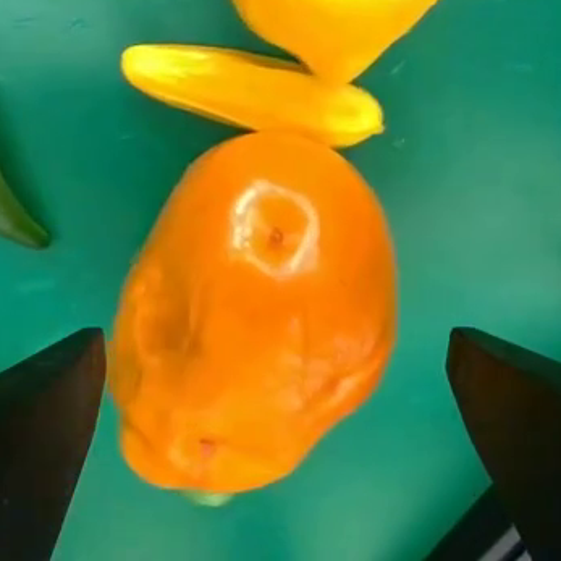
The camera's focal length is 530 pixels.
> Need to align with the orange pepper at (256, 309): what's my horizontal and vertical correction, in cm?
left by 0.7 cm, then up by 1.1 cm
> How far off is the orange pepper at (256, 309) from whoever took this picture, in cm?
10.4 cm
